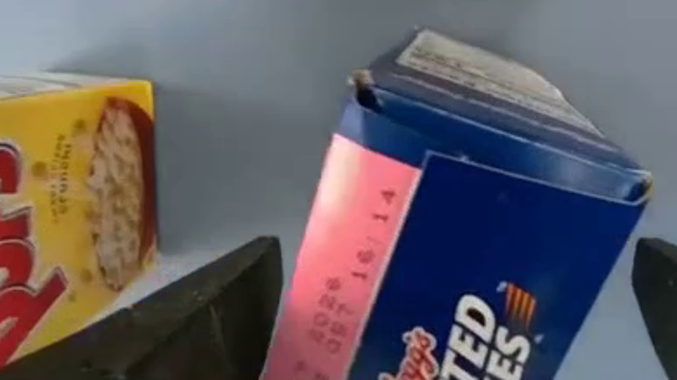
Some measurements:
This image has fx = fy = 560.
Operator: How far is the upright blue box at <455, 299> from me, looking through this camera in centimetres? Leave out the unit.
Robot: 7.1
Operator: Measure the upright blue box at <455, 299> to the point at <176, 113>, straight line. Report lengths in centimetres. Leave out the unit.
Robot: 15.8
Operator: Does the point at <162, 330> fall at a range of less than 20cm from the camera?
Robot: yes
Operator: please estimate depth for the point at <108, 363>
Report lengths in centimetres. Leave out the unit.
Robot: 6.5
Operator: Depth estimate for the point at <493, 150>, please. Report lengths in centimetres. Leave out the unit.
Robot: 6.6
